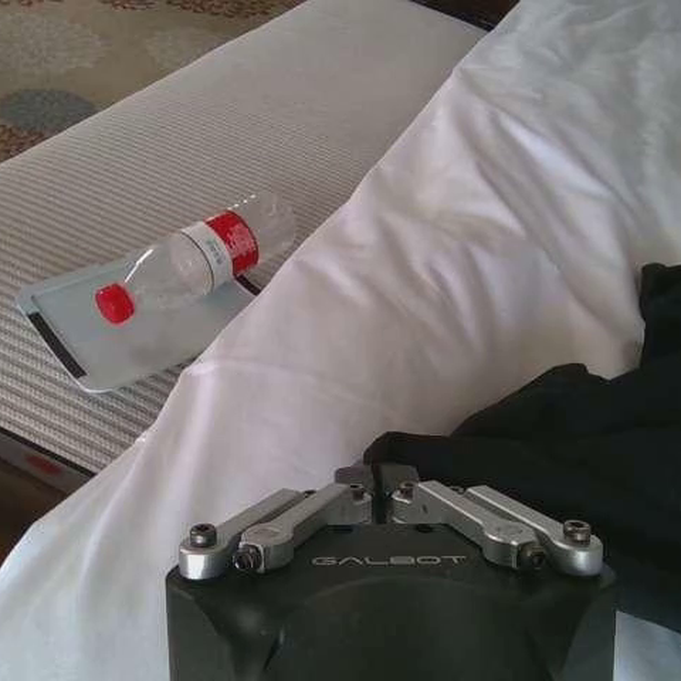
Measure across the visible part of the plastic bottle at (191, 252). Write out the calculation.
True span ~ 5.8 cm
Edges: (180, 230), (210, 290)
Span in pixels = sqrt((210 - 180)**2 + (290 - 230)**2) = 67 px
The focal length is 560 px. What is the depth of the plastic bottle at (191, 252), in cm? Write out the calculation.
Depth = focal length * true span / span in pixels = 560 * 5.8 / 67 = 48.5 cm
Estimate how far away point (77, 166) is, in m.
0.636
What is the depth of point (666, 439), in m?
0.251
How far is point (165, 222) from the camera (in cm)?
60.2
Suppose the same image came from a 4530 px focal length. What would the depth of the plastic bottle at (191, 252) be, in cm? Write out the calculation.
Depth = focal length * true span / span in pixels = 4530 * 5.8 / 67 = 392.1 cm
